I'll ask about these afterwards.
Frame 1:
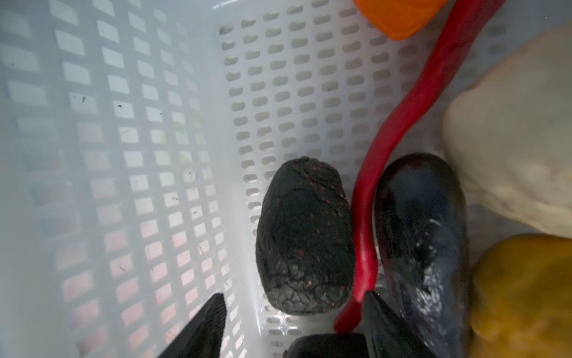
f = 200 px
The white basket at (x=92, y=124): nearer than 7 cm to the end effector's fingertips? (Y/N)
N
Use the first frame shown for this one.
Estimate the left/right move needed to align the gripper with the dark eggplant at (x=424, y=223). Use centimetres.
6.1 right
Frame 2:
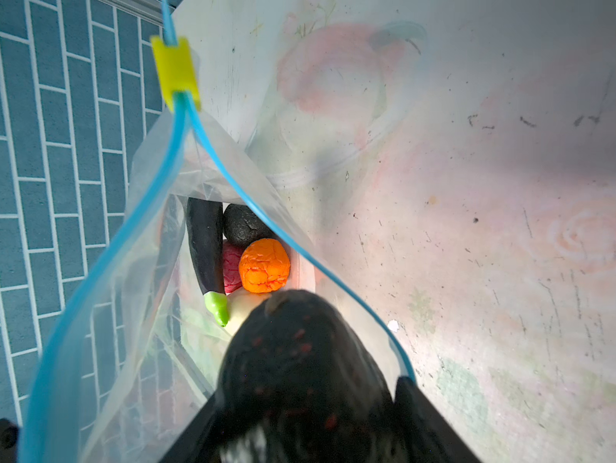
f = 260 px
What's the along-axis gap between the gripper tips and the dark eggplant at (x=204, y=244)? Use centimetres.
20.7
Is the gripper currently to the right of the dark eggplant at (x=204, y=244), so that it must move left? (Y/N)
Y
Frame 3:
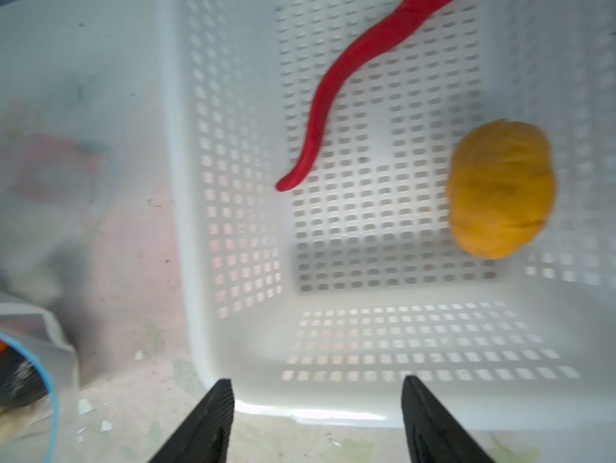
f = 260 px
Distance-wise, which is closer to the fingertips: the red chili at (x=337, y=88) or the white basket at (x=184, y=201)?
white basket
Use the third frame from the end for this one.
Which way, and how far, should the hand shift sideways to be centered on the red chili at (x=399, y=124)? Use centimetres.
6.0 right
